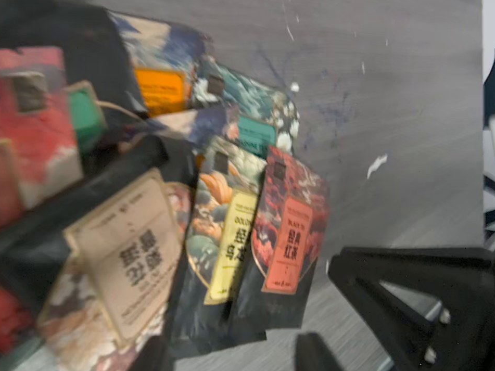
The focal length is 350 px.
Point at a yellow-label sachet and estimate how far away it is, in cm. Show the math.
Position in the image: (230, 242)
Endpoints: (217, 349), (218, 136)
Span in pixels = sqrt((218 - 217)^2 + (349 - 136)^2) = 213 px
Real span: about 9.0 cm
Depth = focal length * real span / span in pixels = 350 * 9.0 / 213 = 14.8 cm
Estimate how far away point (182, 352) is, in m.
0.143
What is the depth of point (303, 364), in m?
0.077
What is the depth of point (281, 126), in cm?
19.8
